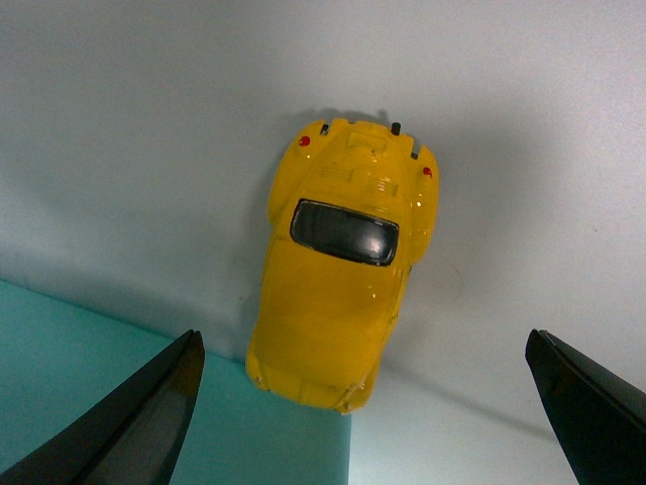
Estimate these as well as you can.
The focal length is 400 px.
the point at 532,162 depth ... 11.1 centimeters
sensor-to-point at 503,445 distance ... 16.7 centimeters
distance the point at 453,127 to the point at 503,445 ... 13.4 centimeters
